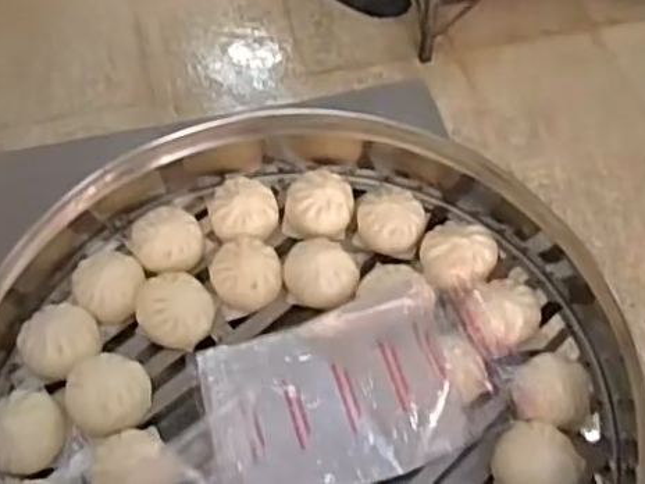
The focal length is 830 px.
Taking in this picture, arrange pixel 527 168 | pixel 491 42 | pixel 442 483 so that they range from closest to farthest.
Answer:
pixel 442 483, pixel 527 168, pixel 491 42

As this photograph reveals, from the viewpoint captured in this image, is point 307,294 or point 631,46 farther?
point 631,46

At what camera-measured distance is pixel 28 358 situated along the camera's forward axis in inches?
28.85

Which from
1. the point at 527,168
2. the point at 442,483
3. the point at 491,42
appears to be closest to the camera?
the point at 442,483

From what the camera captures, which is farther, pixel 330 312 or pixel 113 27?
pixel 113 27

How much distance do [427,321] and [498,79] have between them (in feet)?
5.563

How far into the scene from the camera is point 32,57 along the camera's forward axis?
244.9 centimetres

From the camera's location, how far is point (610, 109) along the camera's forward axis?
7.758 feet

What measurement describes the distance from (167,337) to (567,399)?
0.353 m

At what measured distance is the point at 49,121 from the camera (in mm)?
2255

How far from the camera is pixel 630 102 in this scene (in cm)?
237.0

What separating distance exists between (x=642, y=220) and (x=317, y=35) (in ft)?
3.488

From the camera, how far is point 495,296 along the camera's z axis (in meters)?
0.756

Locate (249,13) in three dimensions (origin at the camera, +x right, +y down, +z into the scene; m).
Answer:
(-0.219, -0.686, 2.482)

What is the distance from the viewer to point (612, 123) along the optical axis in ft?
7.613

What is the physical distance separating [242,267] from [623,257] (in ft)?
4.740

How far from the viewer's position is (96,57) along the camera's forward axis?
2413mm

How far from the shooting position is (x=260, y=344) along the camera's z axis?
29.89 inches

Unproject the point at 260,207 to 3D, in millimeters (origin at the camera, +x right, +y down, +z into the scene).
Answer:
(-62, -34, 832)

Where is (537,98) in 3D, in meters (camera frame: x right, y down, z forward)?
(0.603, -0.404, 2.307)

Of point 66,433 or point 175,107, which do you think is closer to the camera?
point 66,433

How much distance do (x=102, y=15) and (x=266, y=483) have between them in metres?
2.141

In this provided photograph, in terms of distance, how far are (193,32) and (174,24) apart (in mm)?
76
